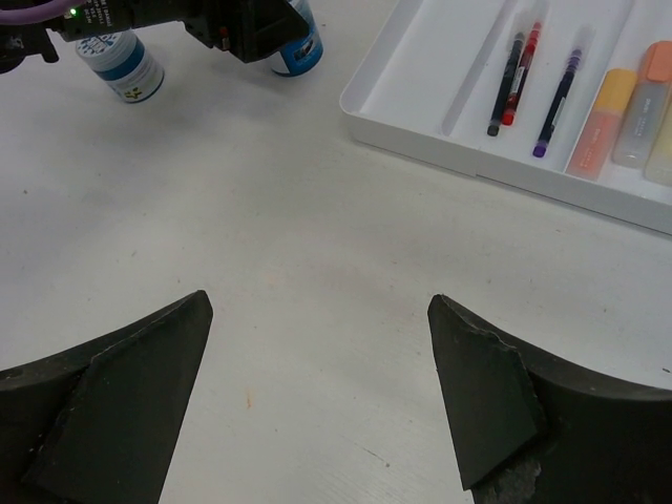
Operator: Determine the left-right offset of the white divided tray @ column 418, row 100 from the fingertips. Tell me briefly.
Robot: Around 3.3 inches right.
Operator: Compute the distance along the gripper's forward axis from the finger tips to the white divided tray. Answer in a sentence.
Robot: The white divided tray is 11.4 inches ahead.
